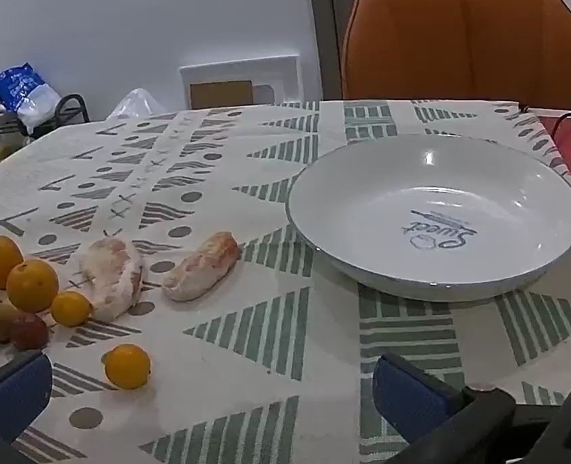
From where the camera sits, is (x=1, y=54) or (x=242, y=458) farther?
(x=1, y=54)

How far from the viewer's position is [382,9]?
2.551 ft

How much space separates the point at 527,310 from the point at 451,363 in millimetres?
67

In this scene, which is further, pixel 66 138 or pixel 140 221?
pixel 66 138

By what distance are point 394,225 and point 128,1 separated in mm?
1767

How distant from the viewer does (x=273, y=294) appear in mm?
317

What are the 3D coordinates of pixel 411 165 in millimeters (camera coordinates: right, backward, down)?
(106, -407, -55)

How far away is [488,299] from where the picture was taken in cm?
29.2

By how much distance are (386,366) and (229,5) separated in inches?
71.47

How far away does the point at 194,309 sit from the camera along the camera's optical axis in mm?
314

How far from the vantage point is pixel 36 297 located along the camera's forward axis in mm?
314

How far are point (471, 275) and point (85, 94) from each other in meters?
2.013

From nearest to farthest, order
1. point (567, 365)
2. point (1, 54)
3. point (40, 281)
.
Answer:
point (567, 365) < point (40, 281) < point (1, 54)

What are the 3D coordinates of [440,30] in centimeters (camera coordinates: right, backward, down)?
(27.8, -80.0, -34.6)

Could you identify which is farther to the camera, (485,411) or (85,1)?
(85,1)

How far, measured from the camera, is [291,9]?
1.690m

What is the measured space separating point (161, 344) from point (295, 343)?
79 millimetres

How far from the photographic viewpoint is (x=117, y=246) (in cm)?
35.3

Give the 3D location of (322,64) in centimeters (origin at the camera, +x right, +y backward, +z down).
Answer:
(14.6, -177.7, -61.2)

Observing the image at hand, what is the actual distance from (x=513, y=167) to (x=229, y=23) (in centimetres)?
159.7

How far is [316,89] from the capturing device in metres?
1.827

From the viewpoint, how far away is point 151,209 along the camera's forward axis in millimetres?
426

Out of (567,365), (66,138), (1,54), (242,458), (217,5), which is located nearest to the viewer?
(242,458)
